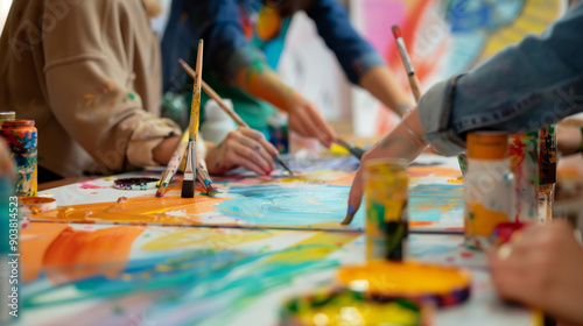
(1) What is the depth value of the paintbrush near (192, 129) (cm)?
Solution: 116.5 cm.
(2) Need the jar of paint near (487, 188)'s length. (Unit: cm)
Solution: 11.9 cm.
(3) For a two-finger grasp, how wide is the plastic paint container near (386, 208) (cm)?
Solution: 3.8 cm.
